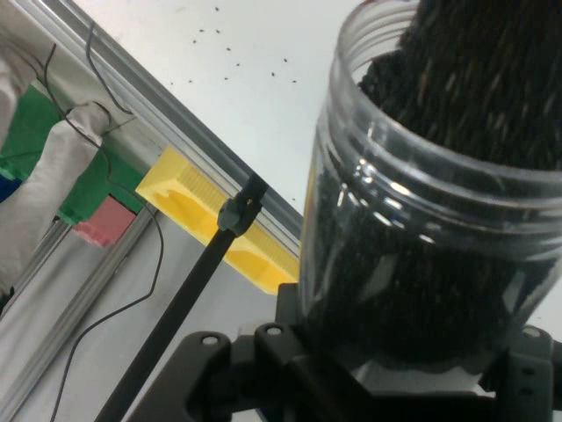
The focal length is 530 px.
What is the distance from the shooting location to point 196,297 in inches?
21.44

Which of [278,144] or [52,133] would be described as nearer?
[278,144]

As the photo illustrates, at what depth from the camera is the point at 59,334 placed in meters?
1.959

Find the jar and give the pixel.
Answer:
(431, 201)

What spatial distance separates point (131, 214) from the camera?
2.159 metres

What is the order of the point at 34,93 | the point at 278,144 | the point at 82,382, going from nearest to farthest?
the point at 278,144 < the point at 82,382 < the point at 34,93

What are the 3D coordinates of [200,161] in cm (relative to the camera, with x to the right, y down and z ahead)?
(-10.2, -6.3, 67.4)

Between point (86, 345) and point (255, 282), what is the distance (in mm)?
1268

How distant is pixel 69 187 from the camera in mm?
1817

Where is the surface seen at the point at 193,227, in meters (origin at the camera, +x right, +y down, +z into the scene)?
(-0.137, 0.026, 0.830)

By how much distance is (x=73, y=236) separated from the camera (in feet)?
7.616

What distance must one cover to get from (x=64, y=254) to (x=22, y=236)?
2.180 feet

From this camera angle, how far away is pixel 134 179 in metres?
2.196

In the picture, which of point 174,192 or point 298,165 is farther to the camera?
point 174,192

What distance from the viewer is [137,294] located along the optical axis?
6.358 feet

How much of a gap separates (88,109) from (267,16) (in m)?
1.697

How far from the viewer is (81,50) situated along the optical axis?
59.5 centimetres

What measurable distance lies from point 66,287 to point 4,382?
39.8 cm
